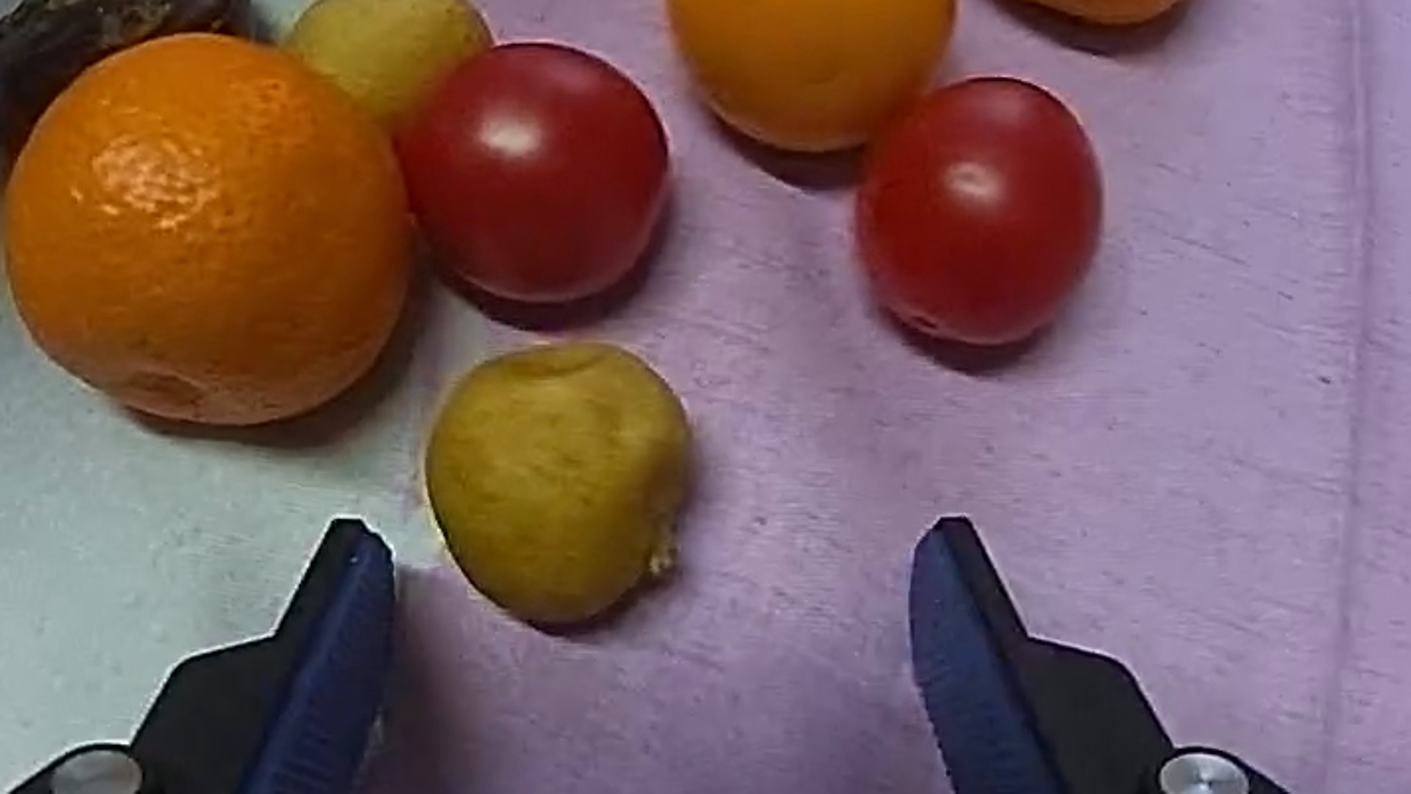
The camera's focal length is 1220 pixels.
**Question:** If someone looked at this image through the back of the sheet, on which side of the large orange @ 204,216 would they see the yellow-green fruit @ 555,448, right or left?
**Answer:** left

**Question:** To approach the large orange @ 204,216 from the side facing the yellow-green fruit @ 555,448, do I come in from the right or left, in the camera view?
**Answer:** right

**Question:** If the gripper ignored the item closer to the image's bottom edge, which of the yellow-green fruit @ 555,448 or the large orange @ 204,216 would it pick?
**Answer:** the large orange

